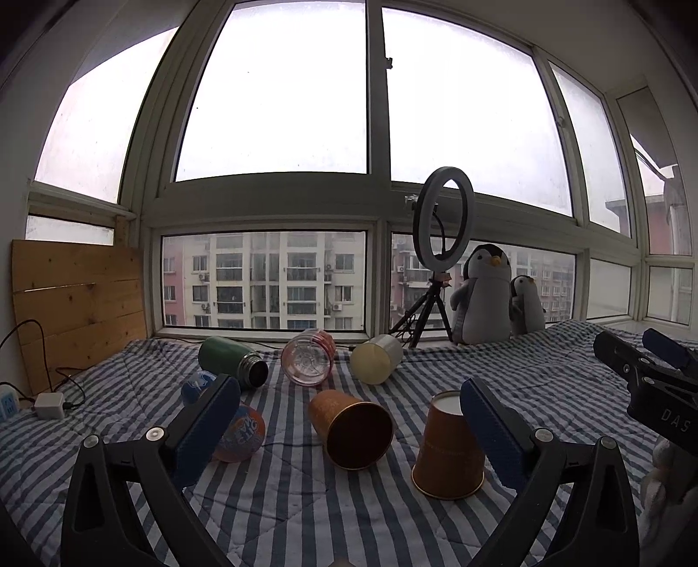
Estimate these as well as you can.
larger camera distance point [540, 367] or point [542, 178]: Point [542, 178].
viewer distance to point [537, 276]: 832 millimetres.
point [246, 323] distance from viewpoint: 743 millimetres.
point [305, 287] distance from lens: 748 millimetres.
depth reading for point [533, 117]: 767 millimetres.
point [395, 271] depth from viewpoint: 761 millimetres.
